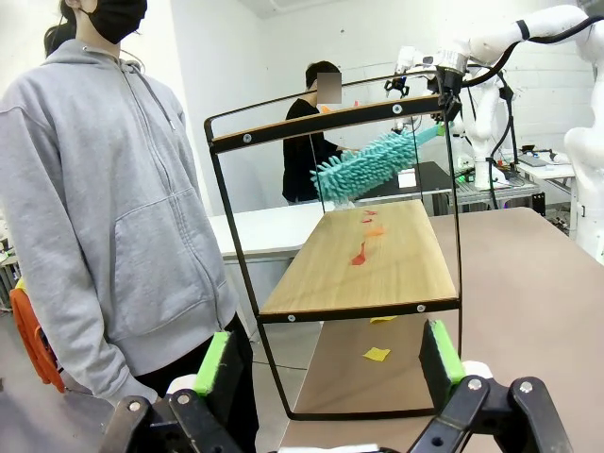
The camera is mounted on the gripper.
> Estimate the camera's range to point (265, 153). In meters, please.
2.97 meters
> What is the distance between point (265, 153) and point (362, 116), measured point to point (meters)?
2.78 meters
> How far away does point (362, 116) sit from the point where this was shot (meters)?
0.28 meters
